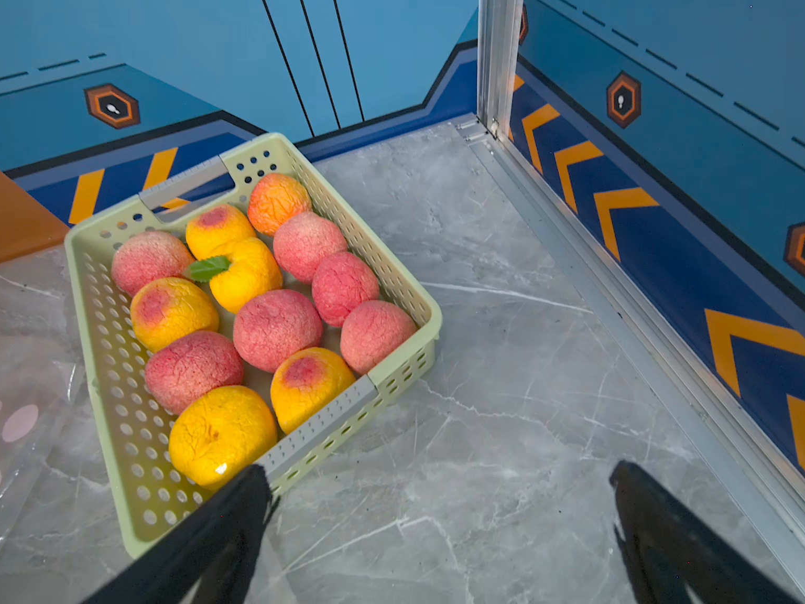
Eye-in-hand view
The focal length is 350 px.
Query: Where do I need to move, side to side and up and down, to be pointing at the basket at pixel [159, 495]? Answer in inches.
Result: 6.8 inches to the left / 4.6 inches down
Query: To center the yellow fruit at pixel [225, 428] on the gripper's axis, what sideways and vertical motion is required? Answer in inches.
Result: 5.7 inches to the left / 3.9 inches down
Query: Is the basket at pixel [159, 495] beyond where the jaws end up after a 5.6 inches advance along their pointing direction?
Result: no
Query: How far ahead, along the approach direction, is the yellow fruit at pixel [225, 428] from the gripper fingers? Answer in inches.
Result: 4.2 inches
